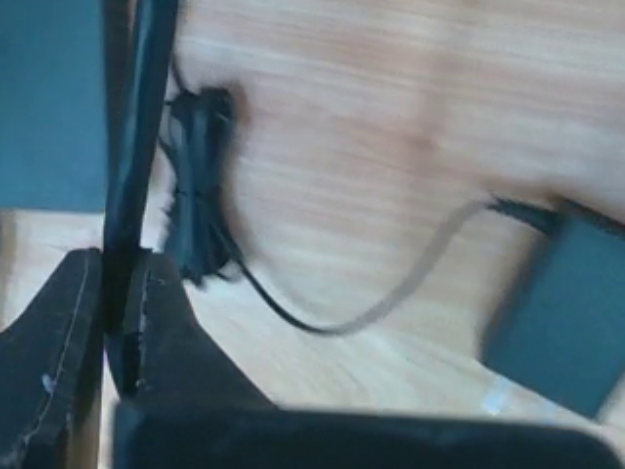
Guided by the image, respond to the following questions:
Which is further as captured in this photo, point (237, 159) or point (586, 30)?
point (237, 159)

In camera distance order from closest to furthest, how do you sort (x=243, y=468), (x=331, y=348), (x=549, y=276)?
(x=243, y=468), (x=549, y=276), (x=331, y=348)

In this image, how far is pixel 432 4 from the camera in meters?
0.248

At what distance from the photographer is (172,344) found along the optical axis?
0.321ft

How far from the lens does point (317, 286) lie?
27.5cm

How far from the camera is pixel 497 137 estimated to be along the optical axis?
0.838 feet

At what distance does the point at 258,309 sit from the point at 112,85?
3.48 inches

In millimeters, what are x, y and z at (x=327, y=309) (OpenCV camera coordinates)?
(3, 24, 277)

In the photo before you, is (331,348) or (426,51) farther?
(331,348)

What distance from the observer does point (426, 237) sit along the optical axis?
266mm

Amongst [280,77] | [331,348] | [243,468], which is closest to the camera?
[243,468]

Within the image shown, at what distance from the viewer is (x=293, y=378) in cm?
28.4

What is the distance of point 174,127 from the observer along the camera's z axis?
25.5 cm

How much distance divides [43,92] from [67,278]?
0.139 m

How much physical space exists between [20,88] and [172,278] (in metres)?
0.147

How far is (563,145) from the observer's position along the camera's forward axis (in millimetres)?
253

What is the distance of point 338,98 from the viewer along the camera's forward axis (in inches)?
10.17

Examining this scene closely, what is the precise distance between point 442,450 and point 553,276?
211 mm

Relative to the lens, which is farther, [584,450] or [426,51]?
[426,51]

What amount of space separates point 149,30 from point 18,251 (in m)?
0.203

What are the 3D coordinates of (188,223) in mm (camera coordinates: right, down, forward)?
(-39, -3, 261)

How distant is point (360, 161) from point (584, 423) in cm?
10.1

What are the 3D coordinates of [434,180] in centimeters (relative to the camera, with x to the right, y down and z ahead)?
(3.5, -1.6, 26.1)
